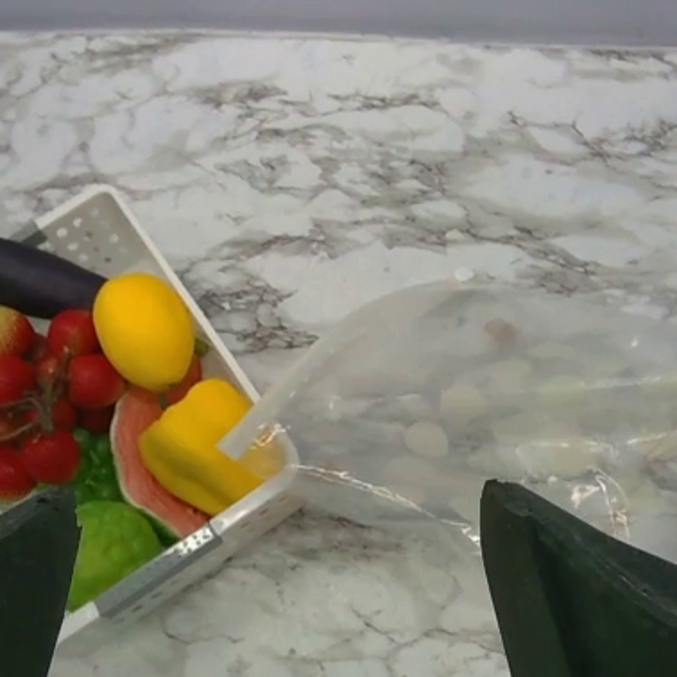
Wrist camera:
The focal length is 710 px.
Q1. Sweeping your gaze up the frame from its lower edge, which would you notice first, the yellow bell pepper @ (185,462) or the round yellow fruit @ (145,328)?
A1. The yellow bell pepper.

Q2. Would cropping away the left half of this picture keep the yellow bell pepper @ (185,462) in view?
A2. No.

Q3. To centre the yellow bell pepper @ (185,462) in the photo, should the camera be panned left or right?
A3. Left.

